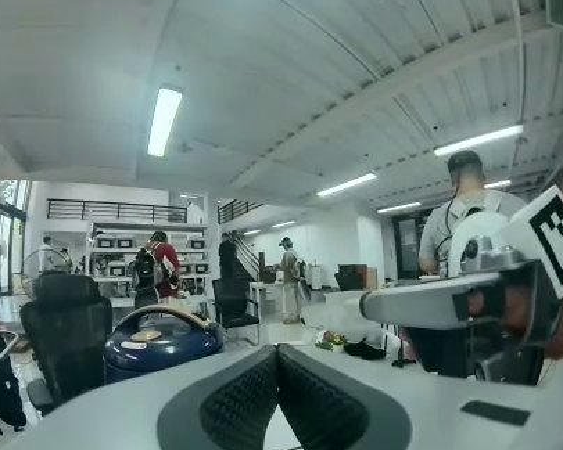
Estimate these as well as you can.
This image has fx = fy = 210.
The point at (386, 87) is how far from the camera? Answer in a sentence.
From the lens, the point at (386, 87) is about 179 cm away.
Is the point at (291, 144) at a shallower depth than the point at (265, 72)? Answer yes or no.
no
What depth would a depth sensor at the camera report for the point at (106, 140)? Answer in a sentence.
The point at (106, 140) lies at roughly 221 cm from the camera.
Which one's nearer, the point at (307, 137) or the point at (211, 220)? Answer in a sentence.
Of the point at (307, 137) and the point at (211, 220), the shallower in depth is the point at (307, 137).
